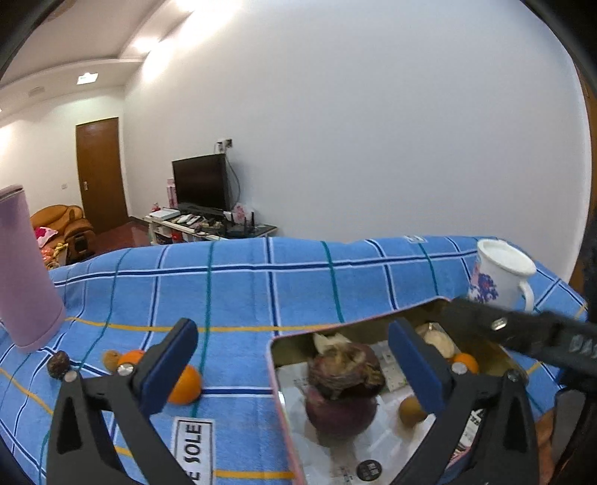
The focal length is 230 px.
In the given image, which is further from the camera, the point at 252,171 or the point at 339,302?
the point at 252,171

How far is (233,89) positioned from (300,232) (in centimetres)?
125.0

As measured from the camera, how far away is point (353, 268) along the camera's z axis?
288 millimetres

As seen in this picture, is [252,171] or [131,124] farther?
[131,124]

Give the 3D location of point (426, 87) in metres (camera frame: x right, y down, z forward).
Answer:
(0.668, -0.835, 0.755)

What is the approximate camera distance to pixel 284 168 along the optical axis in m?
1.410

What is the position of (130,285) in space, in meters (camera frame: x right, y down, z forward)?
(-0.225, 0.043, 0.260)

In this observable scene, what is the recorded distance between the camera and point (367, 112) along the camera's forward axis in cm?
99.2

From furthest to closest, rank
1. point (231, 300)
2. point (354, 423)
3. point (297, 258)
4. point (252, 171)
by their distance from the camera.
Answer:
1. point (252, 171)
2. point (297, 258)
3. point (231, 300)
4. point (354, 423)

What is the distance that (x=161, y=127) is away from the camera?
207.7cm

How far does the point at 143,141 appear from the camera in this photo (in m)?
2.432

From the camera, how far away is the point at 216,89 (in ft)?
4.801

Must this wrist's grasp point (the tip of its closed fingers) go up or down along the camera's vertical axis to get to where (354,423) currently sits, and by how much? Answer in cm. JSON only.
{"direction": "down", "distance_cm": 7.0}

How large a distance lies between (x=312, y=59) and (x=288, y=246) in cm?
136.8

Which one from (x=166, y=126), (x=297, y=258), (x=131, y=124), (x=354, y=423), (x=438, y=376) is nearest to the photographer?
(x=438, y=376)

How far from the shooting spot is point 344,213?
4.263ft

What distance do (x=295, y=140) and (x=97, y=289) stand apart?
1332 mm

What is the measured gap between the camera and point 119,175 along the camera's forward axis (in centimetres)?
313.5

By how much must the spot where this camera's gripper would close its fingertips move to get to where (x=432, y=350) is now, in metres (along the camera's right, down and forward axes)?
(0.058, 0.004, -0.056)

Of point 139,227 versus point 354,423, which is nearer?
point 354,423

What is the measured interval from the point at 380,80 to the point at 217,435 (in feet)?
4.577

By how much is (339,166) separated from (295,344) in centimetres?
120.8

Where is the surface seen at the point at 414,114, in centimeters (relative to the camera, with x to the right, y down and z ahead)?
(61.2, -70.4, 85.9)

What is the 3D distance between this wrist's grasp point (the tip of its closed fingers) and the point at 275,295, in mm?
143

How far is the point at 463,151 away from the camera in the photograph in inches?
30.88

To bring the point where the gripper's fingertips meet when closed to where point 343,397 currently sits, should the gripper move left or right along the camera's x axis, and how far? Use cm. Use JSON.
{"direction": "right", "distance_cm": 2.9}

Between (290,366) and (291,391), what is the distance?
28mm
